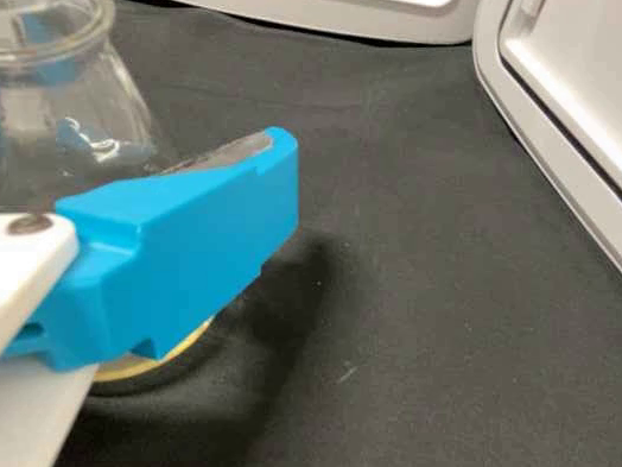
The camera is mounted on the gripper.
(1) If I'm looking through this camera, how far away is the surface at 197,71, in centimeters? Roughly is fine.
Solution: Around 30 cm.
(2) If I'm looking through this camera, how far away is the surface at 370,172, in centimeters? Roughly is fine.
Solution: Around 25 cm.
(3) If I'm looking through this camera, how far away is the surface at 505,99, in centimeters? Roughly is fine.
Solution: Around 27 cm.
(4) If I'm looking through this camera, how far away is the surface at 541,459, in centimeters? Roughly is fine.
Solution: Around 17 cm.
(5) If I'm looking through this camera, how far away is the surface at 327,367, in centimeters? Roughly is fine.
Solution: Around 18 cm.
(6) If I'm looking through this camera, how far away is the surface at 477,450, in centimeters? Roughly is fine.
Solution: Around 17 cm.
